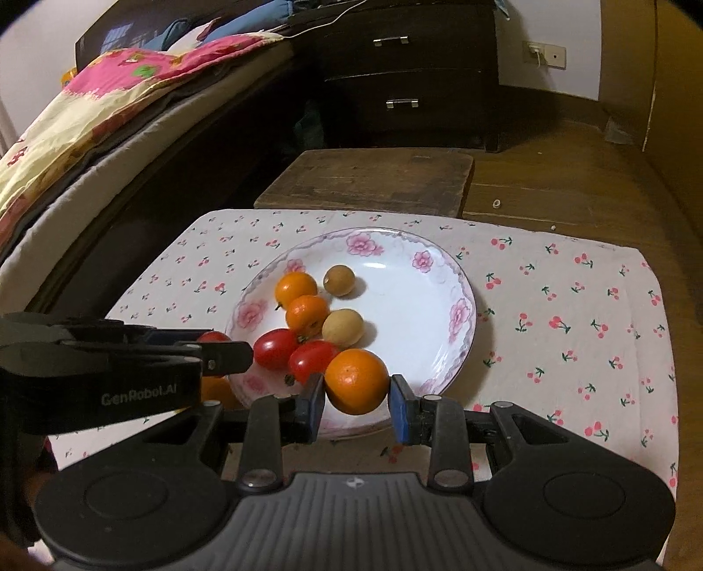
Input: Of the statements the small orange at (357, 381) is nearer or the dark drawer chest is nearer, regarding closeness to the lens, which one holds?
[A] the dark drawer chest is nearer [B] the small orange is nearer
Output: B
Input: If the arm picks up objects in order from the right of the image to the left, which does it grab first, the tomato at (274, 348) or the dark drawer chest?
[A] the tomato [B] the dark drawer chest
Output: B
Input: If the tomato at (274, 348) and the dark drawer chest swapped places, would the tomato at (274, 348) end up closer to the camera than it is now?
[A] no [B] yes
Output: A
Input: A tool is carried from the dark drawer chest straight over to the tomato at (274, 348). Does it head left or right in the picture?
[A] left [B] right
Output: A
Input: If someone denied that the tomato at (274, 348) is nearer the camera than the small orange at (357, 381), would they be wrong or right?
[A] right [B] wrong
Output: A
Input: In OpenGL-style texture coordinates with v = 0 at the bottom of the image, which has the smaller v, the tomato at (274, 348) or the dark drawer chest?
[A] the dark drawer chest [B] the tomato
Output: B
